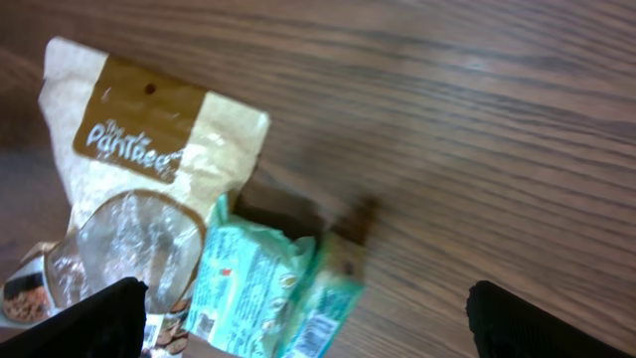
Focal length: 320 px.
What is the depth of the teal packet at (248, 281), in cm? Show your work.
Physical size ≈ 6.4 cm
Endpoints: (201, 263), (289, 298)
Apparent size = √((289 − 201)² + (298 − 263)²) = 95 px
Distance from the camera = focal length × physical size ÷ apparent size = 320 × 6.4 ÷ 95 = 21.6 cm
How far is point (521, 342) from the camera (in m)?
0.07
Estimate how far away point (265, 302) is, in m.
0.21
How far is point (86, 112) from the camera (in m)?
0.21
